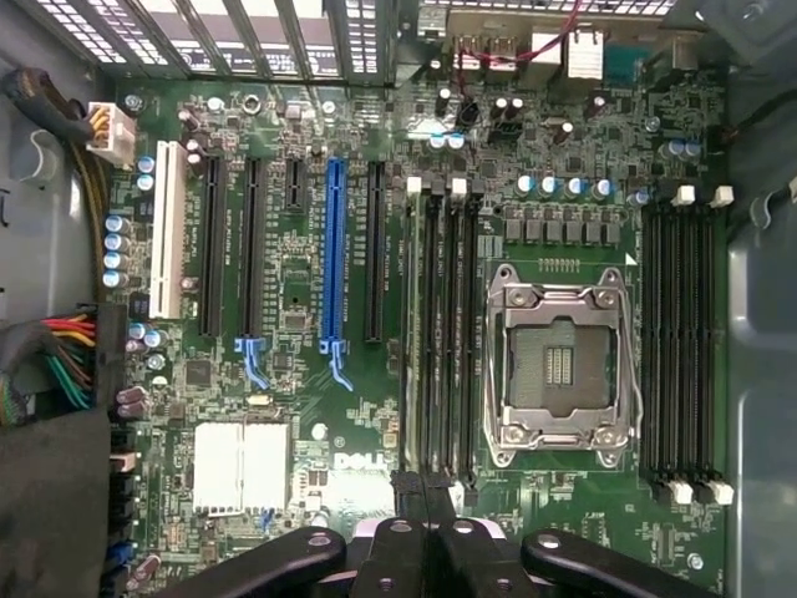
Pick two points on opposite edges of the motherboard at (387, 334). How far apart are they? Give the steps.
True size ≈ 30.4 cm
Edges: (130, 336), (724, 333)
Size in the image = √((724 - 130)² + (336 - 333)²) = 594 px
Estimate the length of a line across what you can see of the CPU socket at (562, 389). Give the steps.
True size ≈ 8.3 cm
Edges: (562, 285), (562, 449)
Size in the image = 449 - 285 = 164 px
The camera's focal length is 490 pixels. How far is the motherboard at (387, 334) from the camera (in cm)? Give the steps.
Distance from the camera = focal length × true size / size in the image = 490 × 30.4 / 594 = 25.1 cm
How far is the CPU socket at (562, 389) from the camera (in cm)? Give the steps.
Distance from the camera = focal length × true size / size in the image = 490 × 8.3 / 164 = 24.8 cm
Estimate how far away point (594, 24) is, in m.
0.227
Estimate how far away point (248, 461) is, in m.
0.236
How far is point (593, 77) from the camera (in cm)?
22.9
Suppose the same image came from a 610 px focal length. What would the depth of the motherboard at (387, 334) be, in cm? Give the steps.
Distance from the camera = focal length × true size / size in the image = 610 × 30.4 / 594 = 31.2 cm
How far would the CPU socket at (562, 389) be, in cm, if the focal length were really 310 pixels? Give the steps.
Distance from the camera = focal length × true size / size in the image = 310 × 8.3 / 164 = 15.7 cm
